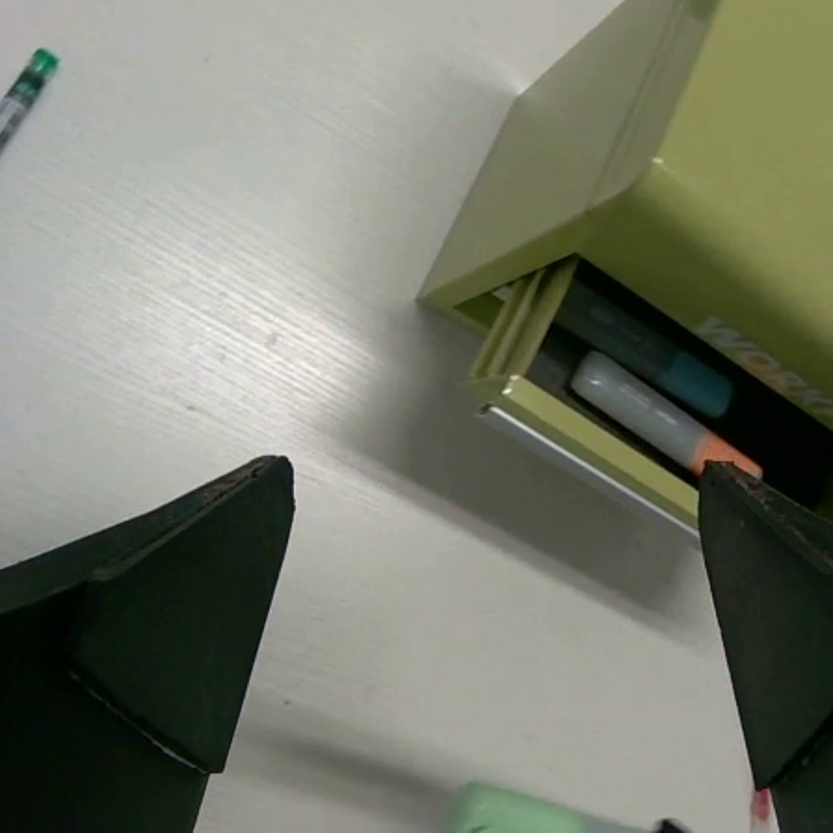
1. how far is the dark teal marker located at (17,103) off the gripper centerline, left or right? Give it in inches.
left 8.7
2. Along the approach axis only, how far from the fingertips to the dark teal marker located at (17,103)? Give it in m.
0.222
